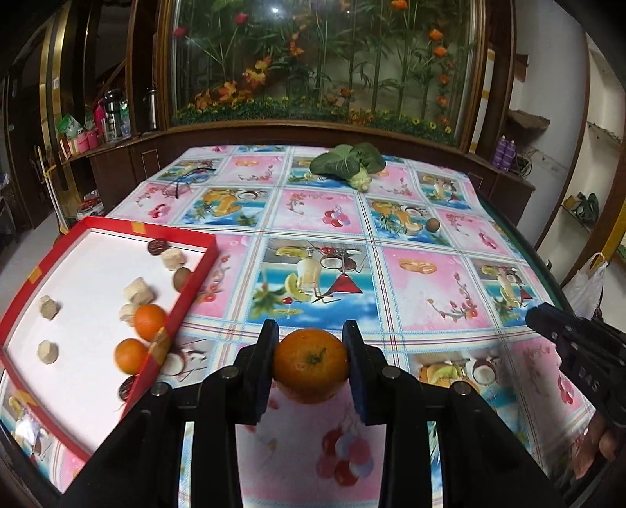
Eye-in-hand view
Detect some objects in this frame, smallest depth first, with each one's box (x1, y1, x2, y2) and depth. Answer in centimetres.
- beige mushroom piece: [119, 303, 138, 327]; 16.7 cm
- beige mushroom piece: [123, 277, 155, 306]; 18.3 cm
- beige mushroom piece: [160, 247, 186, 271]; 23.4 cm
- black eyeglasses: [163, 165, 216, 199]; 39.6 cm
- green leafy vegetable: [309, 143, 386, 192]; 41.2 cm
- silver thermos: [144, 86, 158, 131]; 98.8 cm
- purple bottle: [491, 136, 508, 168]; 104.5 cm

